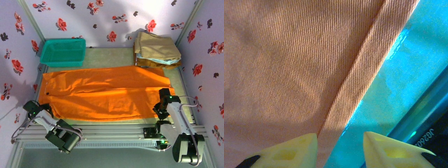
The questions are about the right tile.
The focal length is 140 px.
Which of these two is further from the camera: point x=286, y=94, point x=422, y=17?
(A) point x=422, y=17 (B) point x=286, y=94
B
Which of these two is further from the camera: point x=250, y=102, point x=383, y=12?
(A) point x=250, y=102 (B) point x=383, y=12
A
At what distance from the camera does the hem at x=355, y=91 appear?
(A) 17 cm (B) 11 cm
B
